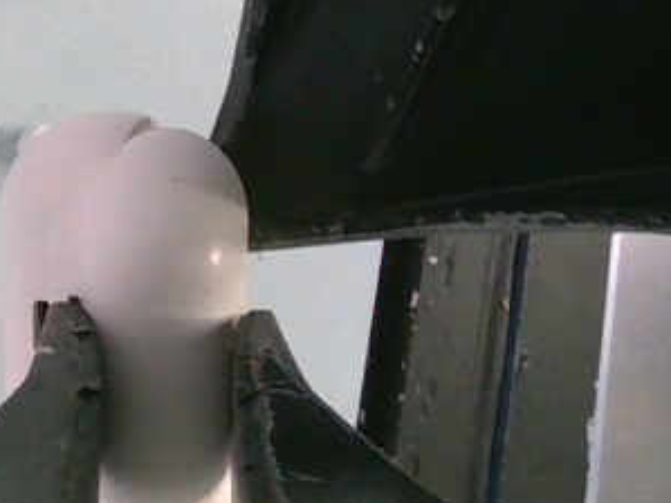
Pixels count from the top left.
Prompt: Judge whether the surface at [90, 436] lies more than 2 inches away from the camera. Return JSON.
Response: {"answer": true}

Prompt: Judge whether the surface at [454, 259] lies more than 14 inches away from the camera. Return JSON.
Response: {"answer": true}

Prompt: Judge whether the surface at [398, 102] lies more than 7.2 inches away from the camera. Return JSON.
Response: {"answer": false}

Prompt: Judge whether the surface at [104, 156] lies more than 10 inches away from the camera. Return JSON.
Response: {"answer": false}

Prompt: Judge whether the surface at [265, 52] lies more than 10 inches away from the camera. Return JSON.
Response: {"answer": false}

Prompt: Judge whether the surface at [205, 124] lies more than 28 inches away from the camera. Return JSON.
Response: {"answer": false}

